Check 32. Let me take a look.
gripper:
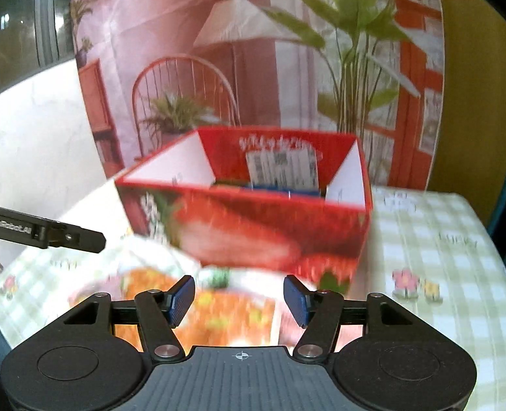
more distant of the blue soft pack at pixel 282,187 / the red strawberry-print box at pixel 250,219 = the blue soft pack
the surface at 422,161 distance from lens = 0.47 meters
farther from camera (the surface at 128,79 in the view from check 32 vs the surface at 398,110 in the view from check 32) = the surface at 128,79 in the view from check 32
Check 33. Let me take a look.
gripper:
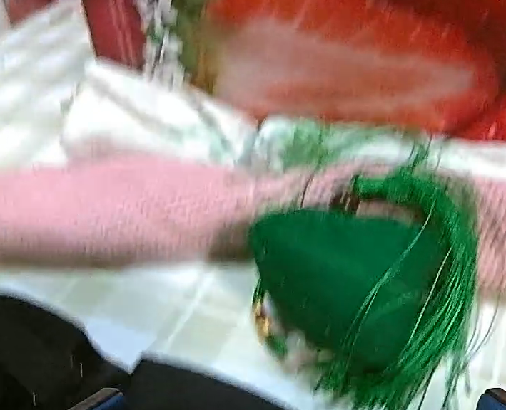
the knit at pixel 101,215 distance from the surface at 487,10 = 0.20 meters
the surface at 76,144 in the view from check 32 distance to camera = 0.94 meters
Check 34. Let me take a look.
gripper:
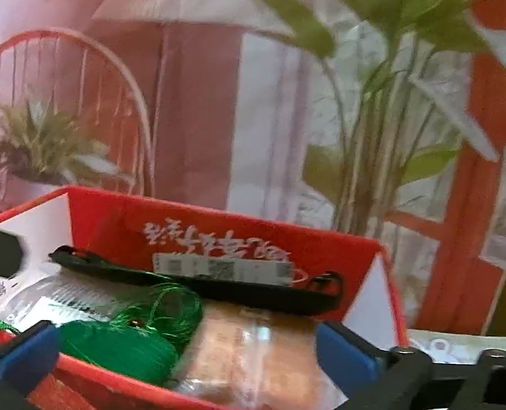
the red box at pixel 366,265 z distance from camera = 0.35 meters
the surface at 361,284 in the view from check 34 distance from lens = 0.35 meters
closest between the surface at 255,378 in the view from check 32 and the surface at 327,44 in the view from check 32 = the surface at 255,378 in the view from check 32
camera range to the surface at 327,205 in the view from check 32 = 0.20 meters
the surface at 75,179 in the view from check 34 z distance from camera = 0.62 meters
